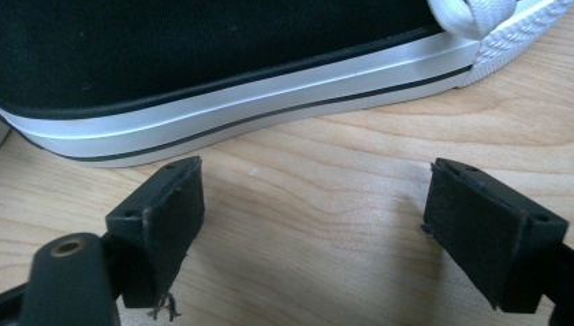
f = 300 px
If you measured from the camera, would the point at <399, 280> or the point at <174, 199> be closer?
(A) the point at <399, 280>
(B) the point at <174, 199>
B
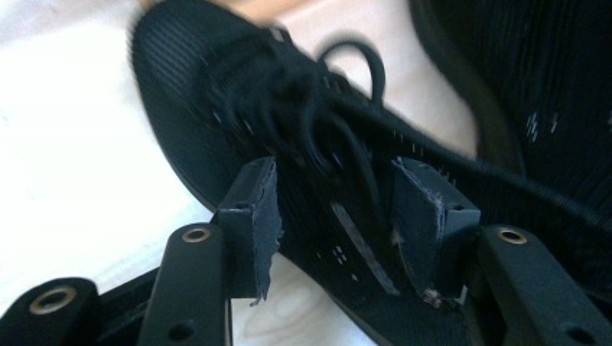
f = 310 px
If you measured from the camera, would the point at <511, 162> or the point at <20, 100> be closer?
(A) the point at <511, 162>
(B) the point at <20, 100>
A
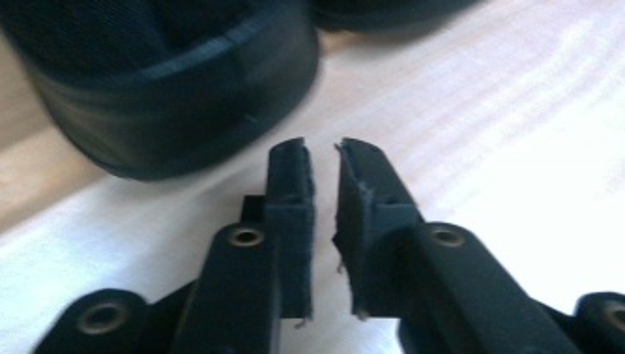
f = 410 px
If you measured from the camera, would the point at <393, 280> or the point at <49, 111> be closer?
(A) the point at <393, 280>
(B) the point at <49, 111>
A
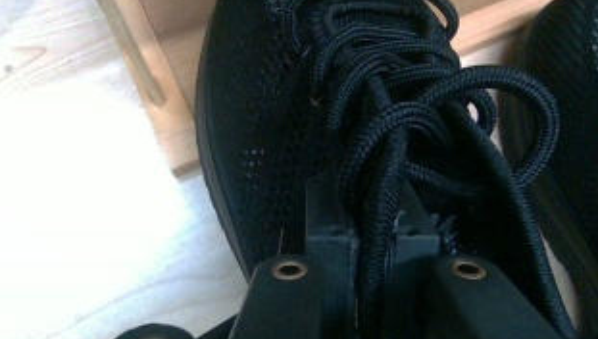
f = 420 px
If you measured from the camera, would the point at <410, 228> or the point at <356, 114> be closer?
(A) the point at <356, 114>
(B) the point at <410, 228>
B
